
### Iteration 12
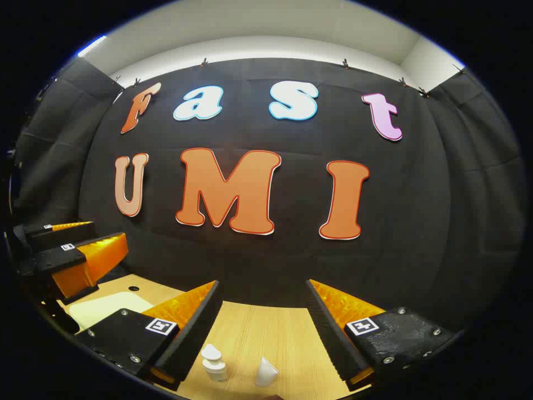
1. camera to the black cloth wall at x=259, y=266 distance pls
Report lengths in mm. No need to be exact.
approximately 566 mm
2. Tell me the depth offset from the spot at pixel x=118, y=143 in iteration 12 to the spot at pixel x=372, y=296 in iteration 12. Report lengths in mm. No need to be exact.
approximately -89 mm

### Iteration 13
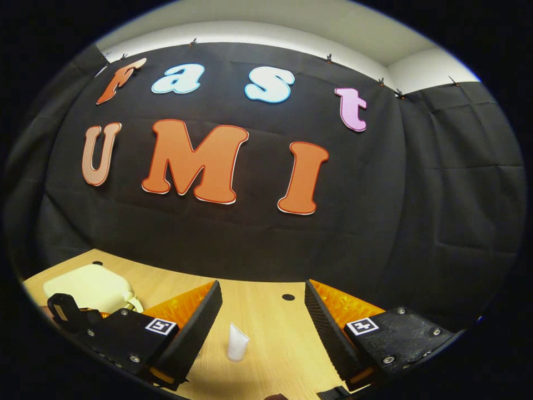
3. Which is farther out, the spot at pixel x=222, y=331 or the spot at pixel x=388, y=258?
the spot at pixel x=388, y=258
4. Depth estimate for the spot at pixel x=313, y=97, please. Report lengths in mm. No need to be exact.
approximately 605 mm
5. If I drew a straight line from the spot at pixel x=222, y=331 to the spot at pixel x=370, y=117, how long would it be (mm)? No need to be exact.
approximately 1094 mm

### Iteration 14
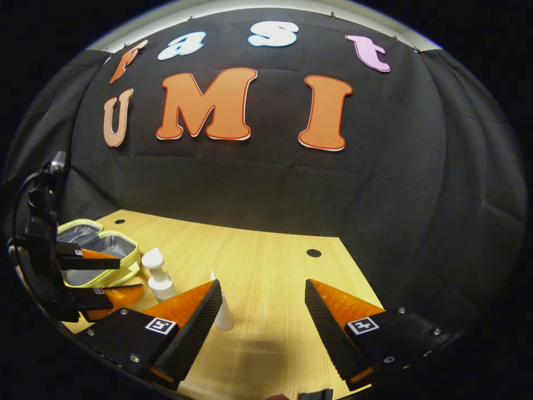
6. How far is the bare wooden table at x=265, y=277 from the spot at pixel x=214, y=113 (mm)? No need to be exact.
approximately 566 mm

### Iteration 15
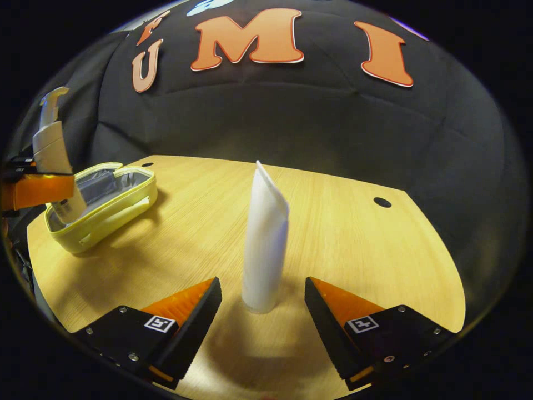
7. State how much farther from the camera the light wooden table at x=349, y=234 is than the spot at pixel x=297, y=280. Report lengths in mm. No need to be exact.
approximately 83 mm

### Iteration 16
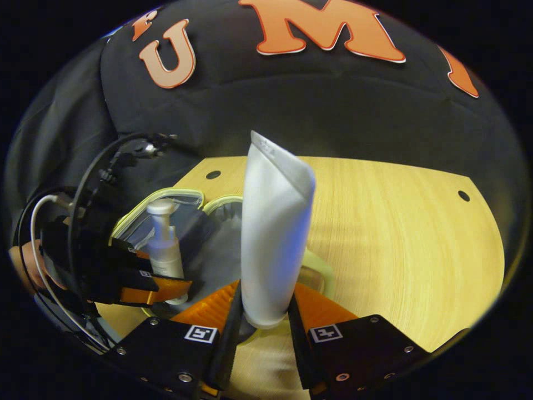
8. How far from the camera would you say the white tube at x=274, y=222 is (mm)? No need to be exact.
approximately 78 mm
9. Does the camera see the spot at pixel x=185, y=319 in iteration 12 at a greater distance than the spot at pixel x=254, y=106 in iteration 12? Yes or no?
no
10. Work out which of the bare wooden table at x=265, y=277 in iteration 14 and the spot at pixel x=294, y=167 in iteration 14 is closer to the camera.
the bare wooden table at x=265, y=277 in iteration 14
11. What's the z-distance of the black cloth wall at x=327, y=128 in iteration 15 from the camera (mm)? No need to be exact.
approximately 420 mm
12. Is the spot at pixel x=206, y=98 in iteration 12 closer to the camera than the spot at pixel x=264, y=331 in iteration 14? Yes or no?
no
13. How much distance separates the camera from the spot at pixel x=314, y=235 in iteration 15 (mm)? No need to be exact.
approximately 276 mm
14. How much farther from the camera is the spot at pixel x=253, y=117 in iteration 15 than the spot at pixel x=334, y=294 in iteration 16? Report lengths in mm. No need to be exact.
241 mm
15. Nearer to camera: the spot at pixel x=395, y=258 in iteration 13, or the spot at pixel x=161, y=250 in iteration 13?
the spot at pixel x=161, y=250 in iteration 13
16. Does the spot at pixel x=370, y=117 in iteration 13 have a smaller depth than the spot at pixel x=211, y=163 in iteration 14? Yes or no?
no
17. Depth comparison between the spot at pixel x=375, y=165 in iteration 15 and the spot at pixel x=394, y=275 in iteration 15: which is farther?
the spot at pixel x=375, y=165 in iteration 15
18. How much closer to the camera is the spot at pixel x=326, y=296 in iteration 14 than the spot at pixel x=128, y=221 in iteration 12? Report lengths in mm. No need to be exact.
489 mm
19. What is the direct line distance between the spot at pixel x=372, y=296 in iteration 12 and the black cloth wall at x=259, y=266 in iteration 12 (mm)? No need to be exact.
approximately 497 mm
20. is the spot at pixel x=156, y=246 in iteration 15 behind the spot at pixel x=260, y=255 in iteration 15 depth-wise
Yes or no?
yes
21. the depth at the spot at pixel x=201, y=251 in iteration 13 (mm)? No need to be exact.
approximately 607 mm
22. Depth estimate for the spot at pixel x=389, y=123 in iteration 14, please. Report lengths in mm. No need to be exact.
approximately 451 mm
